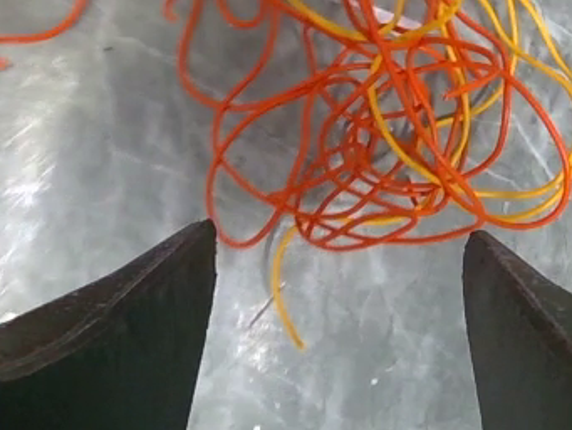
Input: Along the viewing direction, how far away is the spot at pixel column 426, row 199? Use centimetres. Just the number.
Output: 21.8
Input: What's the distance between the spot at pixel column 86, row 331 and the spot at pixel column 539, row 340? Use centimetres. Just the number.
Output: 6.0
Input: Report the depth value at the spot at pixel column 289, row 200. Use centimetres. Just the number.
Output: 21.8
